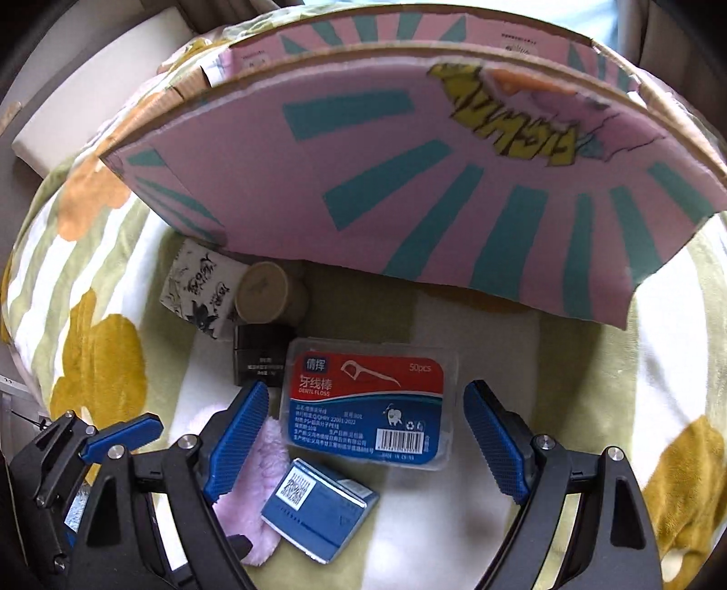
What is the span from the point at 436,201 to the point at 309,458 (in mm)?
128

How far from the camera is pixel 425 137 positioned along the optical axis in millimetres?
64

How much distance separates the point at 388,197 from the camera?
0.299 ft

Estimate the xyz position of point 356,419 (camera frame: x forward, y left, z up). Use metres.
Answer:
(0.108, 0.003, -0.044)

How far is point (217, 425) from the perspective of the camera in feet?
0.263

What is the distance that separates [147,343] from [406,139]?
0.214m

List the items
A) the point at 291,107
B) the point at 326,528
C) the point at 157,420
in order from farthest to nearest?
the point at 157,420, the point at 326,528, the point at 291,107

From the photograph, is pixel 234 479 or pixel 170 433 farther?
pixel 170 433

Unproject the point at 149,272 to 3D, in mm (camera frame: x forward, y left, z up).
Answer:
(183, 180, 32)

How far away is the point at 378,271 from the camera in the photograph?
138mm

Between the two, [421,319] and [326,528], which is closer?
[326,528]

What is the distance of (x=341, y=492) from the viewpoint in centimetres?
9.2

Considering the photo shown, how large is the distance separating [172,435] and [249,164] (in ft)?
0.541

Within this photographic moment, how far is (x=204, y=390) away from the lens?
0.146 metres

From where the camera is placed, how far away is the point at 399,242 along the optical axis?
0.114 m

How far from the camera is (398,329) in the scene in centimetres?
13.7

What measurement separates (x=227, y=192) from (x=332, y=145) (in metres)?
0.063
